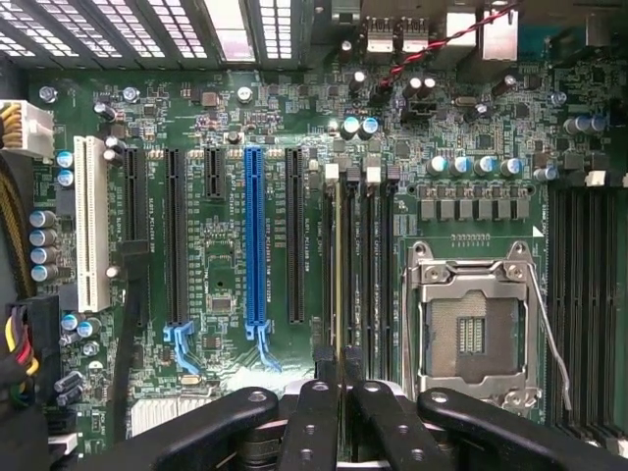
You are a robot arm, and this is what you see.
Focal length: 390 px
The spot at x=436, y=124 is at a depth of 20.8 centimeters.
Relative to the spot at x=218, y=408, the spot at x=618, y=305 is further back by 12.1 centimeters.
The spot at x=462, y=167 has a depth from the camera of 20.0 centimeters.
